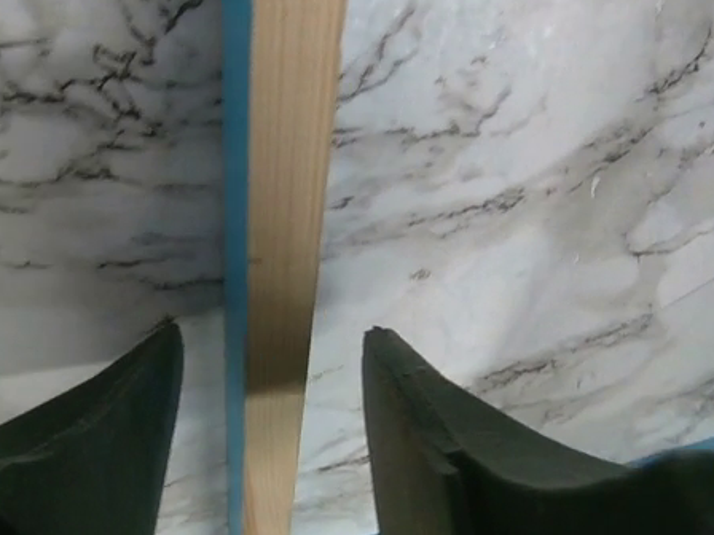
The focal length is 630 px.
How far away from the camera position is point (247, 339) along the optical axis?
12.5 centimetres

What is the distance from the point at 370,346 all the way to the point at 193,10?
0.239ft

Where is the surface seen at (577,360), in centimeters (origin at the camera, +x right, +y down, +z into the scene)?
(7.6, 3.2, 22.4)

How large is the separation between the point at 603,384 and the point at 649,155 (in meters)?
0.105

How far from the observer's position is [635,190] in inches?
6.93

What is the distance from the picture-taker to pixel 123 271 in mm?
130

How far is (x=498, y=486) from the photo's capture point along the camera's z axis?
2.17 inches

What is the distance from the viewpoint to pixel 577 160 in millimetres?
160

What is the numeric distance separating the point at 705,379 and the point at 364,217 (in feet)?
0.660

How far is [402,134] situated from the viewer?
0.135m

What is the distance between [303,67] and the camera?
94 mm

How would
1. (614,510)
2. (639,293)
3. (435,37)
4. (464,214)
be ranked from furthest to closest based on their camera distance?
(639,293), (464,214), (435,37), (614,510)

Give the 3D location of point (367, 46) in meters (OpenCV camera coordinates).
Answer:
(0.002, -0.042, 0.119)

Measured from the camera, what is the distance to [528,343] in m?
0.205

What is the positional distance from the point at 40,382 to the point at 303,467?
94mm

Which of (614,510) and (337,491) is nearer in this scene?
(614,510)

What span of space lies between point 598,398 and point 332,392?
0.120 meters

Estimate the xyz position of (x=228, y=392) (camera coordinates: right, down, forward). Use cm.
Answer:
(-3.4, 3.3, 16.0)

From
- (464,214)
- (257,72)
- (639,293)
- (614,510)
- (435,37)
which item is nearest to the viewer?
(614,510)

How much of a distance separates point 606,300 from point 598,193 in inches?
1.91

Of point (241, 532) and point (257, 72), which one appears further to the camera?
point (241, 532)

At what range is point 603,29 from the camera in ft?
0.450

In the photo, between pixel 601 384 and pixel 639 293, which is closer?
pixel 639 293
